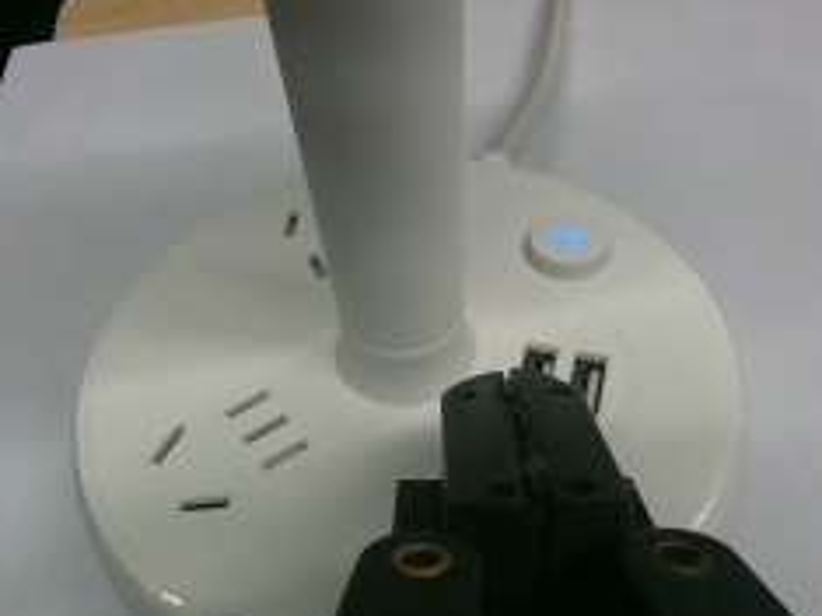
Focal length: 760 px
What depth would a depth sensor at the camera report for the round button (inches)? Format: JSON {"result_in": 5.7}
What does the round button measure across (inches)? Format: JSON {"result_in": 0.6}
